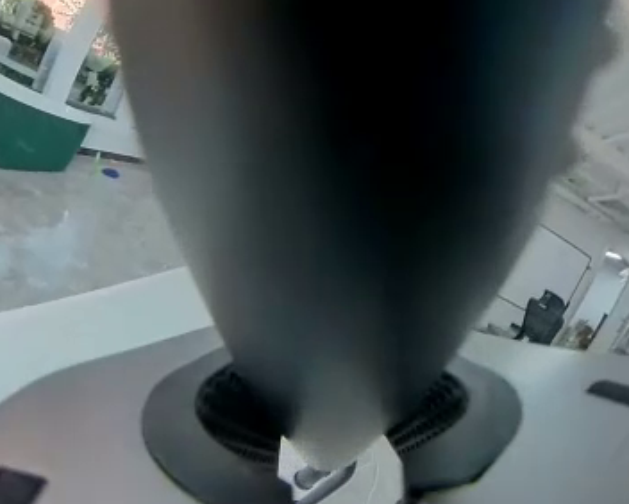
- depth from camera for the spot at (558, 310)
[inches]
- 80.2 in
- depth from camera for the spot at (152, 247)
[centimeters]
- 200.0 cm
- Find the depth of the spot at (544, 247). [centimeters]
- 236.6 cm
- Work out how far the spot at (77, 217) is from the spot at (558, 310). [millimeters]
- 4130 mm
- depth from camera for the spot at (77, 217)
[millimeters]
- 1684 mm
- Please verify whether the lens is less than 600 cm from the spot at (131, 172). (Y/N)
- Y
